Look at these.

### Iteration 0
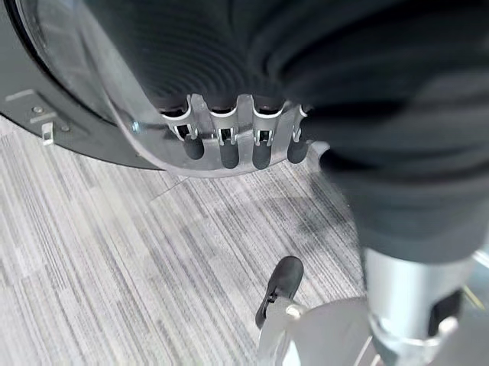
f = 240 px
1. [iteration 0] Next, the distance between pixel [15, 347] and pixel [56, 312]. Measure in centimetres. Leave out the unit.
12.4

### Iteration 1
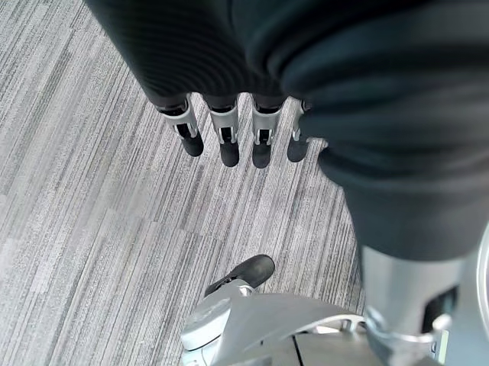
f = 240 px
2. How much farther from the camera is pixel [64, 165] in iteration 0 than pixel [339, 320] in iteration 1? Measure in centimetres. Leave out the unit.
49.0
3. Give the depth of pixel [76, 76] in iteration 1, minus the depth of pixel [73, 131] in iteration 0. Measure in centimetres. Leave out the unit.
37.1
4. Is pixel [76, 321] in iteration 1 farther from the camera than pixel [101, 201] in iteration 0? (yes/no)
no
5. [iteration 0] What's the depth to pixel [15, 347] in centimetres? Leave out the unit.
54.8
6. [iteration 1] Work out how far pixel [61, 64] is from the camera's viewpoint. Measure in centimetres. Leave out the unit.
61.6
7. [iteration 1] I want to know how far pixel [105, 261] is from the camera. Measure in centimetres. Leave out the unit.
54.3
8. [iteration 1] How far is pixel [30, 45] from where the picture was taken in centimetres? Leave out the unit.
62.2
